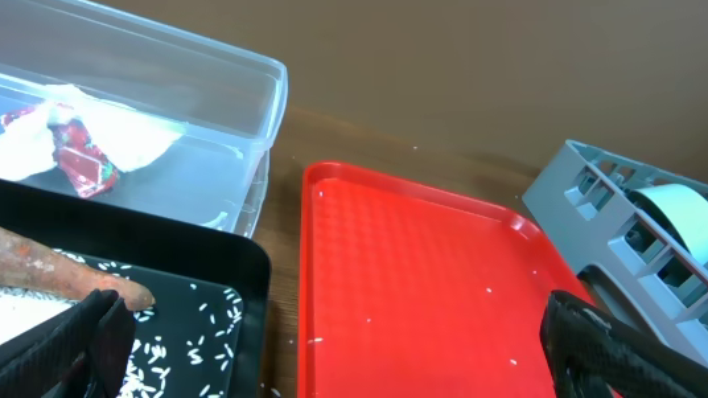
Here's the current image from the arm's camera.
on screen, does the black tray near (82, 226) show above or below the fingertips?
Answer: Above.
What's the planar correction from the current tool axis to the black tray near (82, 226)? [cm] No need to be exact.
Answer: Left: 17 centimeters and down: 9 centimeters.
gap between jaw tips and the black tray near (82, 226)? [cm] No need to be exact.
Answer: ~25 centimeters.
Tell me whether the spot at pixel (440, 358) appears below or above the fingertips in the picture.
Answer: Below.
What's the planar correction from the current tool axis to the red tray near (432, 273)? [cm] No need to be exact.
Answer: Right: 9 centimeters and down: 19 centimeters.
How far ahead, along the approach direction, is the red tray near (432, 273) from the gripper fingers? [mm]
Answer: ~240 millimeters.
